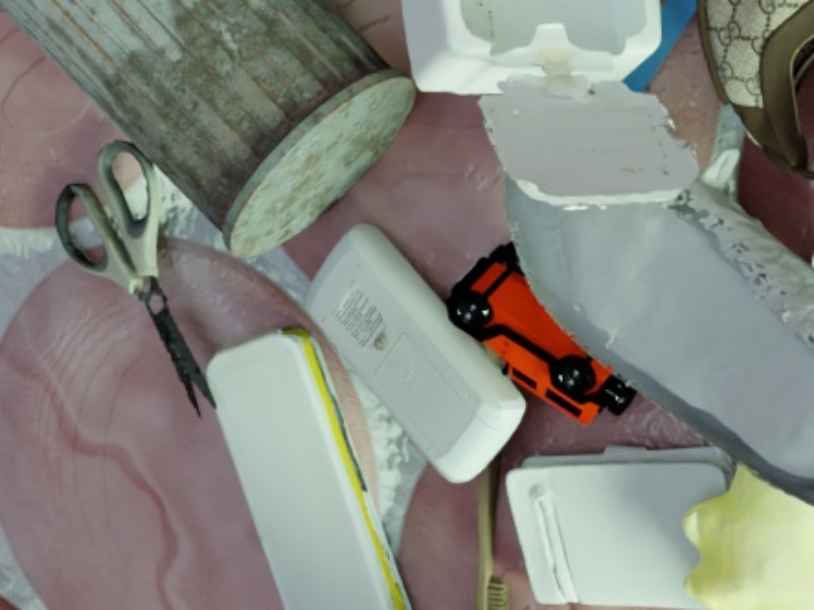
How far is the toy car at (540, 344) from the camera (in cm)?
81.8
